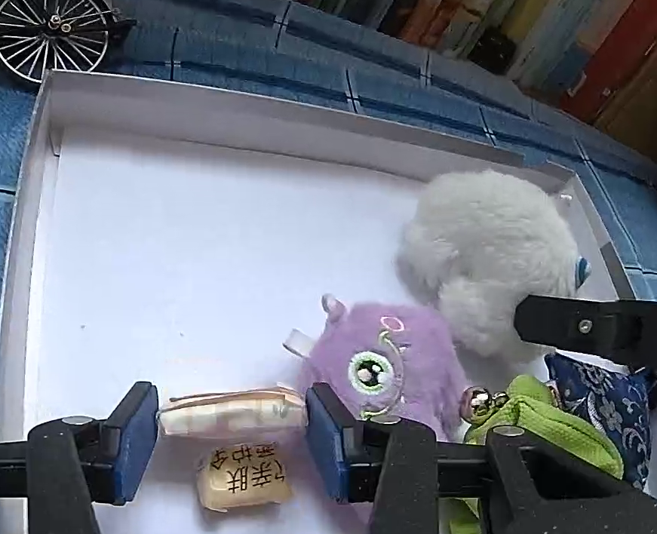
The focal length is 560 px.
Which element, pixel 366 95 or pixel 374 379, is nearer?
pixel 374 379

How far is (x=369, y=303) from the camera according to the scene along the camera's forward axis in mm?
201

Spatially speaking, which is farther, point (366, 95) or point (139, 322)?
point (366, 95)

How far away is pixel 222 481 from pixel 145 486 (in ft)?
0.08

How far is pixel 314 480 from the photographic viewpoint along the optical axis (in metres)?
0.19

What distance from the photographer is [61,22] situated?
0.788 ft

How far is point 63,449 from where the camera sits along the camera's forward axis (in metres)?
0.08

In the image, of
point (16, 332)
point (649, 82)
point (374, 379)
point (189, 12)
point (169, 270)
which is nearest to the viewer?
point (16, 332)

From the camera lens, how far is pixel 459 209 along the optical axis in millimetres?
232

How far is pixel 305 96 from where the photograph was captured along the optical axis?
12.25 inches

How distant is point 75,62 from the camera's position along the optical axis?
246 mm

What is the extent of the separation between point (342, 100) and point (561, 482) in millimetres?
275

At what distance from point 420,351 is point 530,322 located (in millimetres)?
46

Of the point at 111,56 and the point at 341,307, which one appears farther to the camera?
the point at 111,56

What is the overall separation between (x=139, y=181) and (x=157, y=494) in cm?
12.4

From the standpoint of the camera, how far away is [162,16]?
28.2cm

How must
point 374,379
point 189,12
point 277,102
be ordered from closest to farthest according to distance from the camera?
1. point 374,379
2. point 277,102
3. point 189,12

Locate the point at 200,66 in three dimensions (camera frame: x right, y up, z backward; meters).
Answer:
(-0.067, 0.109, -0.286)

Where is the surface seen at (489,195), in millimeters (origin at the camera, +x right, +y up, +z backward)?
(68, 29, -228)

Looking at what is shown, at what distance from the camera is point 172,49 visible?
28.4 centimetres

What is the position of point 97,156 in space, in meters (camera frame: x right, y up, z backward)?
(-0.094, 0.046, -0.216)

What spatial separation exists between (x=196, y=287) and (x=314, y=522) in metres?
0.10

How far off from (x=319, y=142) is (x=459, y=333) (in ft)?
0.35
